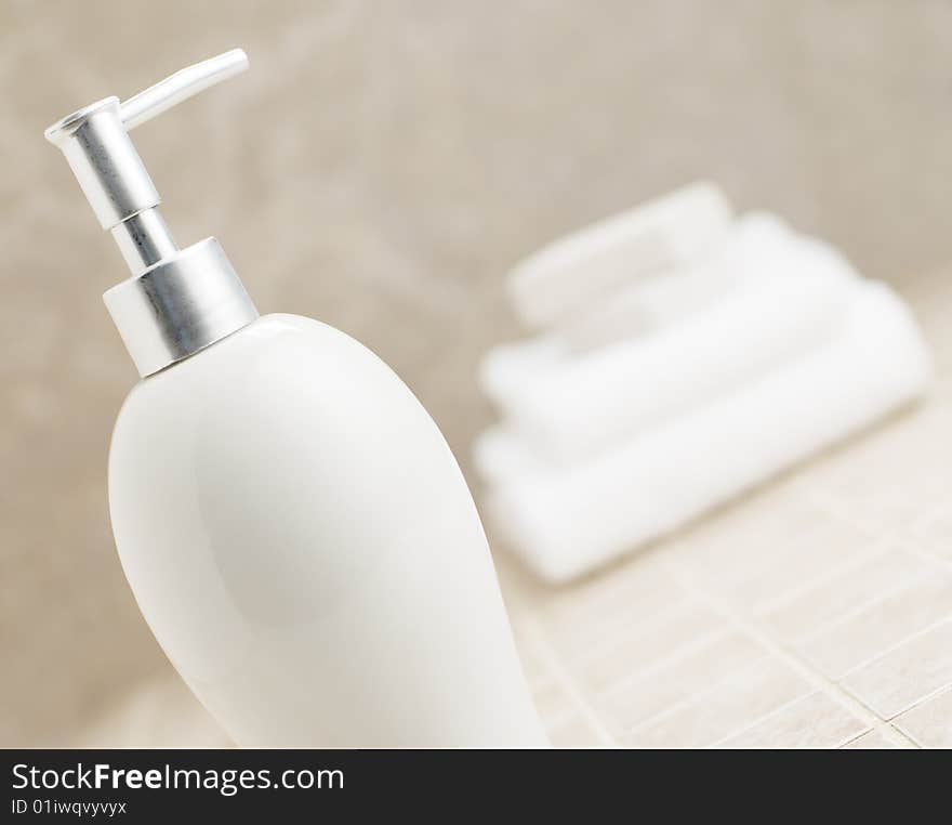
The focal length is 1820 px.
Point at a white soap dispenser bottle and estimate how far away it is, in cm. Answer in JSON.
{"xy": [285, 494], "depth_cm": 43.5}
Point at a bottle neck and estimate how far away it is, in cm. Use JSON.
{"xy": [174, 299], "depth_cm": 45.4}
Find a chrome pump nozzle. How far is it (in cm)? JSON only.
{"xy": [142, 234], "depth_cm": 45.8}
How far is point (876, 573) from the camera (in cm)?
57.8
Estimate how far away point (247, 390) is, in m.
0.441
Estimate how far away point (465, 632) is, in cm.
46.4
